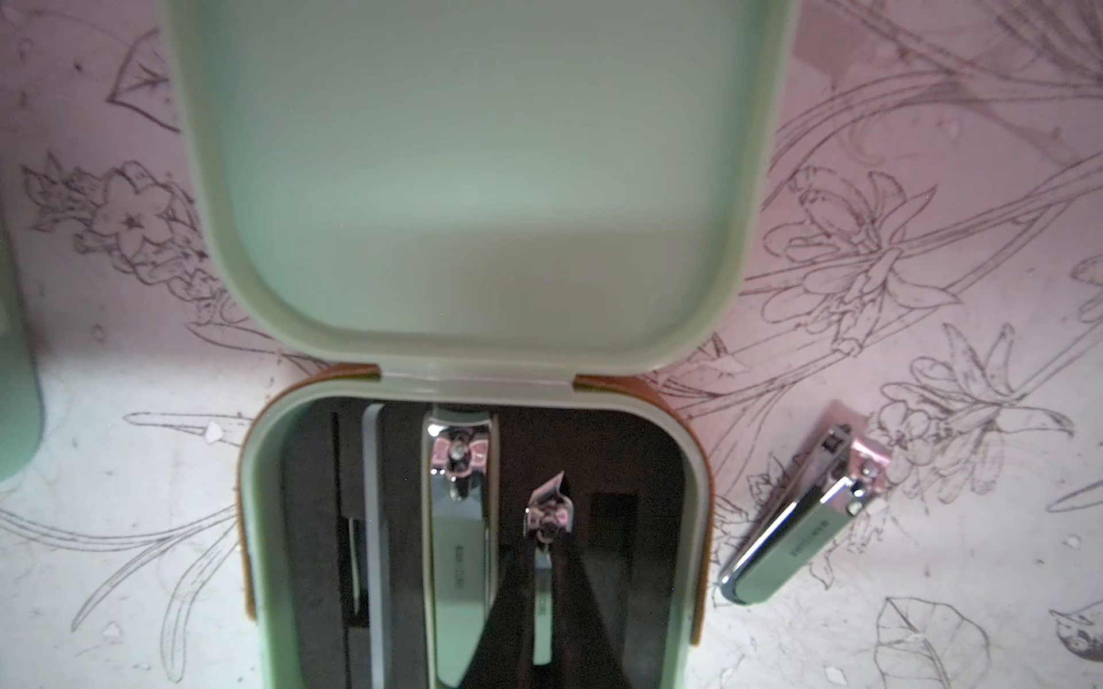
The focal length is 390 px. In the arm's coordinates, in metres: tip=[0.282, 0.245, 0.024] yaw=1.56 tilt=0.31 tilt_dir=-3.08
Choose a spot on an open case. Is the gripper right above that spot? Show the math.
Open case: pixel (696, 477)
Where the gripper would land: (546, 551)
Gap right in the image: about 0.035 m
Gap up in the image: about 0.021 m
Image right, in the arm's axes = (cos(yaw), sin(yaw)) = (cos(1.56), sin(1.56)) = (0.011, 1.000)
Image up, in the arm's axes = (-sin(yaw), cos(yaw)) = (-1.000, 0.011)
Move = gap right * image right + gap up * image up = 0.035 * (0.011, 1.000) + 0.021 * (-1.000, 0.011) = (-0.021, 0.035) m
Goal = tip + move = (0.282, 0.245) + (-0.021, 0.035) = (0.261, 0.280) m
Length of the move = sqrt((-0.021)^2 + 0.035^2) = 0.041 m
Lined up (within 0.02 m)? 0.041 >= 0.02, so no
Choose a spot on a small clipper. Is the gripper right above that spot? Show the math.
Small clipper: pixel (547, 512)
Where the gripper would land: (546, 551)
Gap right in the image: about 0.000 m
Gap up in the image: about 0.010 m
Image right, in the arm's axes = (cos(yaw), sin(yaw)) = (cos(1.56), sin(1.56)) = (0.011, 1.000)
Image up, in the arm's axes = (-sin(yaw), cos(yaw)) = (-1.000, 0.011)
Move = gap right * image right + gap up * image up = 0.000 * (0.011, 1.000) + 0.010 * (-1.000, 0.011) = (-0.010, 0.000) m
Goal = tip + move = (0.282, 0.245) + (-0.010, 0.000) = (0.272, 0.245) m
Length of the move = sqrt((-0.010)^2 + 0.000^2) = 0.010 m
Lined up (within 0.02 m)? 0.010 < 0.02, so yes
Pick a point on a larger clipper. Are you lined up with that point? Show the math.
Larger clipper: pixel (458, 538)
Where the gripper would land: (546, 551)
Gap right in the image: about -0.021 m
Gap up in the image: about 0.005 m
Image right, in the arm's axes = (cos(yaw), sin(yaw)) = (cos(1.56), sin(1.56)) = (0.011, 1.000)
Image up, in the arm's axes = (-sin(yaw), cos(yaw)) = (-1.000, 0.011)
Move = gap right * image right + gap up * image up = -0.021 * (0.011, 1.000) + 0.005 * (-1.000, 0.011) = (-0.005, -0.021) m
Goal = tip + move = (0.282, 0.245) + (-0.005, -0.021) = (0.277, 0.224) m
Length of the move = sqrt((-0.005)^2 + (-0.021)^2) = 0.022 m
Lined up (within 0.02 m)? 0.022 >= 0.02, so no
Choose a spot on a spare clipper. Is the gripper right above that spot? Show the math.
Spare clipper: pixel (799, 518)
Where the gripper would land: (546, 551)
Gap right in the image: about 0.066 m
Gap up in the image: about 0.006 m
Image right, in the arm's axes = (cos(yaw), sin(yaw)) = (cos(1.56), sin(1.56)) = (0.011, 1.000)
Image up, in the arm's axes = (-sin(yaw), cos(yaw)) = (-1.000, 0.011)
Move = gap right * image right + gap up * image up = 0.066 * (0.011, 1.000) + 0.006 * (-1.000, 0.011) = (-0.005, 0.066) m
Goal = tip + move = (0.282, 0.245) + (-0.005, 0.066) = (0.277, 0.311) m
Length of the move = sqrt((-0.005)^2 + 0.066^2) = 0.066 m
Lined up (within 0.02 m)? 0.066 >= 0.02, so no
